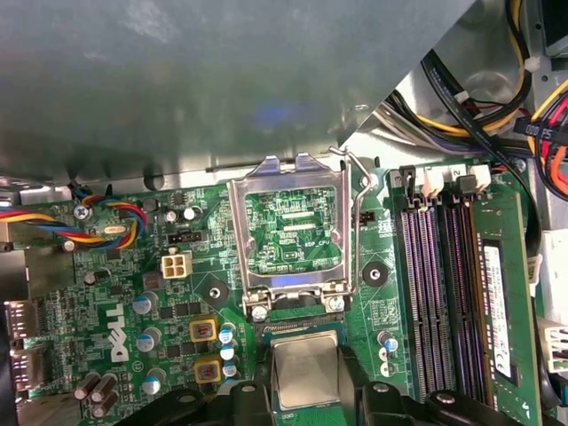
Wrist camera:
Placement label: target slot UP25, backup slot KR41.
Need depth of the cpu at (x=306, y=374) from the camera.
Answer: 15.3 cm
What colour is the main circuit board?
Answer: Green
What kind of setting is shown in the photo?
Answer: It is the inside of an opened desktop computer.
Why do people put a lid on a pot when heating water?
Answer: A lid keeps the heat in, so the water boils sooner.
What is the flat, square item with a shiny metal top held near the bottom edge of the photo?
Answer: It is a computer processor.
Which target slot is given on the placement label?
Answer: UP25
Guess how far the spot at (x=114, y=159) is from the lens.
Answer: 12.6 cm
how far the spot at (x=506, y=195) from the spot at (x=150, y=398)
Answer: 17.6 cm
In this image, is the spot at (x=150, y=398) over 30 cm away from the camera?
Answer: no
